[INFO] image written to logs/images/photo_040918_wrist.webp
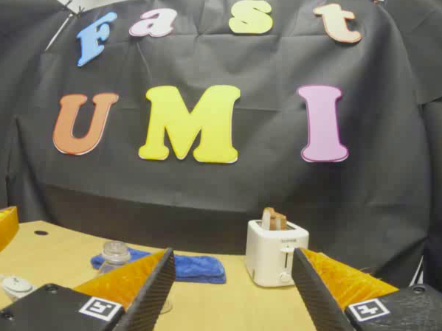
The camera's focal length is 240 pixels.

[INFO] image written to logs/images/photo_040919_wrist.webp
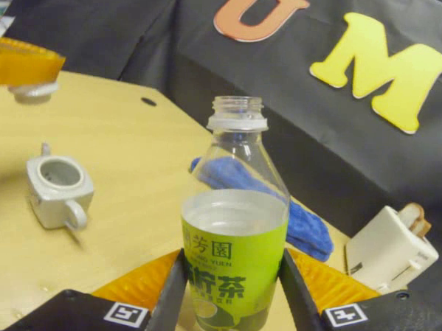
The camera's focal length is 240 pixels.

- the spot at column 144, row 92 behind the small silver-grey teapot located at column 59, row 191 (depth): 67 cm
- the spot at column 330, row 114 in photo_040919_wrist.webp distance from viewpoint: 59 cm
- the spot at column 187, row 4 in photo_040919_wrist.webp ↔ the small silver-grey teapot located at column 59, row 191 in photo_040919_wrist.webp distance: 113 cm
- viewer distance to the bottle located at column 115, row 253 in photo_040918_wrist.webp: 22 cm
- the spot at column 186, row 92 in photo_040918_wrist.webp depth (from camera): 86 cm
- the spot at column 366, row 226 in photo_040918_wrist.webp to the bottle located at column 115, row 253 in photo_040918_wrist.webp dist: 74 cm
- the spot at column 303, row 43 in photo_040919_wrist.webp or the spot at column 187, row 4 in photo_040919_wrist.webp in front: The spot at column 303, row 43 in photo_040919_wrist.webp
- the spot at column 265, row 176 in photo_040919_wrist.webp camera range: 12 cm
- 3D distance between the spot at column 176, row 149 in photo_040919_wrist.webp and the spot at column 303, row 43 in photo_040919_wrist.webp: 54 cm
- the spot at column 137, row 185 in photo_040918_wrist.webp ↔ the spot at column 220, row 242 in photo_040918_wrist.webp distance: 36 cm
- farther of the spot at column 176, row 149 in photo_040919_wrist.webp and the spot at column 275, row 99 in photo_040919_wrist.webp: The spot at column 275, row 99 in photo_040919_wrist.webp
